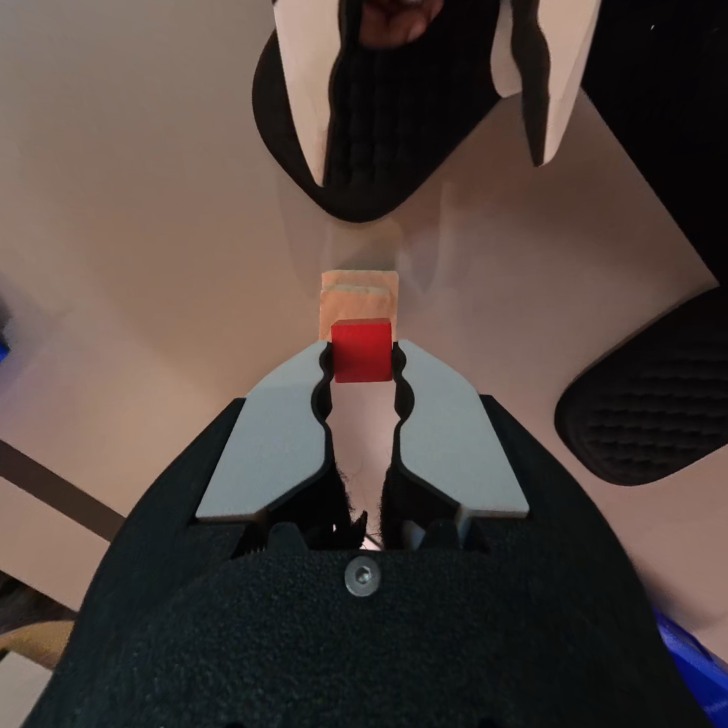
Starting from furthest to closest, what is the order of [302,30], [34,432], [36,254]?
1. [34,432]
2. [36,254]
3. [302,30]

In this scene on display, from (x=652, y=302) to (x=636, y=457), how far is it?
5.24 inches

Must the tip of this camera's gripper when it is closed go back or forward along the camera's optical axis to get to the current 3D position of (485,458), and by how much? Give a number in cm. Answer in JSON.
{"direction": "back", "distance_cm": 7.0}

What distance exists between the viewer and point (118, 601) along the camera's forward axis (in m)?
0.051

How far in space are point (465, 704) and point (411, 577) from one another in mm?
15

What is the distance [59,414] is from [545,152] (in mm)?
438

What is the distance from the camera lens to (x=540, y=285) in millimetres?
243

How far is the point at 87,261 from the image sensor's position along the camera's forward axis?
0.831 ft

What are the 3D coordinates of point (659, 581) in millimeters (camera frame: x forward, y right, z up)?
(338, 327, -241)

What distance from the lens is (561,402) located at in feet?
0.888

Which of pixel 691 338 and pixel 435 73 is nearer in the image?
pixel 435 73

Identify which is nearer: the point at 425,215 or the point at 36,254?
the point at 425,215

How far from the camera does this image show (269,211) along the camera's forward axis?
23.5 centimetres

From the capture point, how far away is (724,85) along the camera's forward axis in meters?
0.204

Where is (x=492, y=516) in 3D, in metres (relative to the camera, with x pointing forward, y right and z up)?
(0.062, 0.026, -0.031)

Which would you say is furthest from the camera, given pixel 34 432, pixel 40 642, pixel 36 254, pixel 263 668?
pixel 34 432

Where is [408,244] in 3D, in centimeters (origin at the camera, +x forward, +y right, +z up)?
(23.8, 3.5, 9.3)

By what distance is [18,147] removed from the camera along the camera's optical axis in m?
0.228

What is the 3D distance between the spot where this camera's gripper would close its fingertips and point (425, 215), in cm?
14.3

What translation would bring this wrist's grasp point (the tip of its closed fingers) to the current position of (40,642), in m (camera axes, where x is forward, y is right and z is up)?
(0.020, -0.174, -0.158)

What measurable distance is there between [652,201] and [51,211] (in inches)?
17.95

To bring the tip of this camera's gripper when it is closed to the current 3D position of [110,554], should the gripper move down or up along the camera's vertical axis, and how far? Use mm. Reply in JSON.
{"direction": "down", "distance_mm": 44}

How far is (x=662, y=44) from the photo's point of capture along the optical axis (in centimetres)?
19.7

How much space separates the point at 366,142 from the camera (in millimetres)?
201

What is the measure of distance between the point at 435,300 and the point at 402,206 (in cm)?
7.5

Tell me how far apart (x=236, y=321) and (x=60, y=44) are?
211 millimetres

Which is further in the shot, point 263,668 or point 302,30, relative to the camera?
point 302,30
